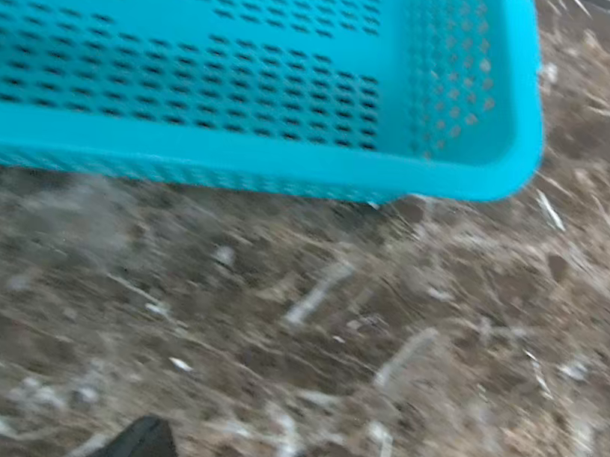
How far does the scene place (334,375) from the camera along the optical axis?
10.30 inches

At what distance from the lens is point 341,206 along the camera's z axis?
0.944ft

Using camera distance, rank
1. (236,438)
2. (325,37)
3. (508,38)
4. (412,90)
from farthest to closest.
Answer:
(325,37) > (412,90) > (236,438) > (508,38)

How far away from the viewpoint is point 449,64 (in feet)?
0.834

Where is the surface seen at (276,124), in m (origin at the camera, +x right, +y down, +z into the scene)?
(-0.014, -0.057, 0.294)

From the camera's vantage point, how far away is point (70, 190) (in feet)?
0.911

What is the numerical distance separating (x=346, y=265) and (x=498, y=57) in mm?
130

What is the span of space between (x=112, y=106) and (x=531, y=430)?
0.894 feet

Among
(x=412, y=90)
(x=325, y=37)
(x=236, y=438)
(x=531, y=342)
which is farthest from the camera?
(x=325, y=37)

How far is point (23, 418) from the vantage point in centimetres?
24.8

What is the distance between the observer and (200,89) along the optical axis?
297mm

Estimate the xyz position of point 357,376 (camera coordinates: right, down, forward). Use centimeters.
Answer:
(2.9, 6.8, 26.2)

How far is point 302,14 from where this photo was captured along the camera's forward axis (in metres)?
0.320

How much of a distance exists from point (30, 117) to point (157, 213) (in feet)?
0.352

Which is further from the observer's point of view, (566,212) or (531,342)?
(566,212)

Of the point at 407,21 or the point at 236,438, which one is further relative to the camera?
the point at 407,21

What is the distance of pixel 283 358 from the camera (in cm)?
26.2

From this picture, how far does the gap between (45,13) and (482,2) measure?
0.774ft

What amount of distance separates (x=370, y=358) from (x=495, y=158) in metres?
0.122

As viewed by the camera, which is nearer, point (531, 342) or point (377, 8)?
point (531, 342)

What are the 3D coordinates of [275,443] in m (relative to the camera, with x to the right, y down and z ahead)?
(-0.009, 0.090, 0.251)

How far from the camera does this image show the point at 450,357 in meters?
0.268

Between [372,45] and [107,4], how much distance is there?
15.4cm
